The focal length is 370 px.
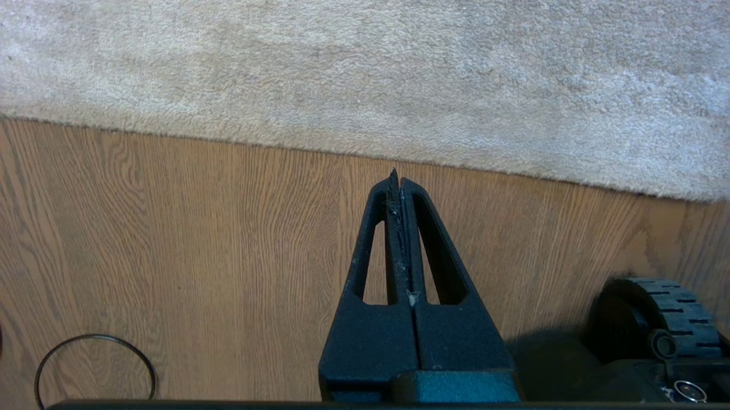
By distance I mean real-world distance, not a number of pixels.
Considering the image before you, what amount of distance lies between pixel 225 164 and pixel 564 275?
484 millimetres

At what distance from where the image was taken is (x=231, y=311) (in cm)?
56.7

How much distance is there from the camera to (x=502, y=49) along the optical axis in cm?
39.6

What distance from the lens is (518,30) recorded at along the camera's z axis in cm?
38.8

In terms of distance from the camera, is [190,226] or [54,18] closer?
[54,18]

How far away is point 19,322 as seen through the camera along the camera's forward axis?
594mm

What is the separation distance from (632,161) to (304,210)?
0.397 metres

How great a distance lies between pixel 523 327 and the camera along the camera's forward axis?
1.832ft

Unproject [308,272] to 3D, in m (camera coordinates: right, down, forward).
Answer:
(-0.082, 0.086, 0.533)

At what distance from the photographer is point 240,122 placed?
0.438m

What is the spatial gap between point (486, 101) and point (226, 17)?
29.8 cm

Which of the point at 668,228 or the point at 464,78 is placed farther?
the point at 668,228

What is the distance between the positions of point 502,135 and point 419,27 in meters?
0.153

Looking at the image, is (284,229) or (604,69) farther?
(284,229)

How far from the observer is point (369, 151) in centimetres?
44.6

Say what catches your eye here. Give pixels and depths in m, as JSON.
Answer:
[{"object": "floor", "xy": [228, 228], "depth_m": 0.509}]

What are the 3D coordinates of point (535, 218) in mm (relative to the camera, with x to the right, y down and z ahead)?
(223, 8, 486)

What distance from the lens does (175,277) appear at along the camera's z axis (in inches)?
21.50
